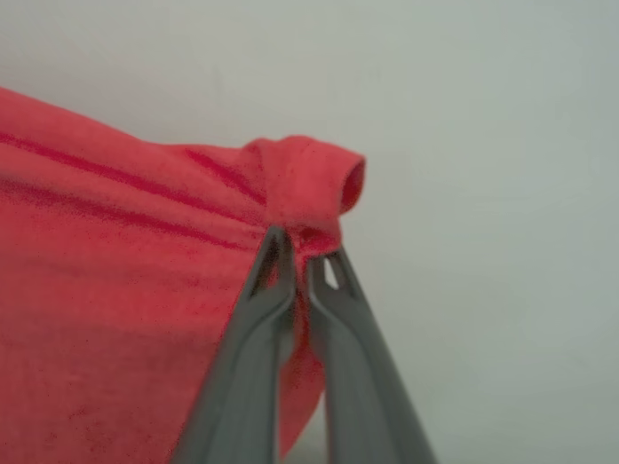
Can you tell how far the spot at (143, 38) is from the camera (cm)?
The spot at (143, 38) sits about 21.2 cm away.
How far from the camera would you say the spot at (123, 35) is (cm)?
That's 21.2 cm.
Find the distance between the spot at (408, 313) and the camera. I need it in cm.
Maybe 29.3 cm.
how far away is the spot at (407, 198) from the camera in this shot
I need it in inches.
I'd estimate 9.7 in.
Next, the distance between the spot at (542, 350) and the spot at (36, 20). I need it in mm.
The distance is about 365 mm.
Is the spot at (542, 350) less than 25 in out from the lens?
yes
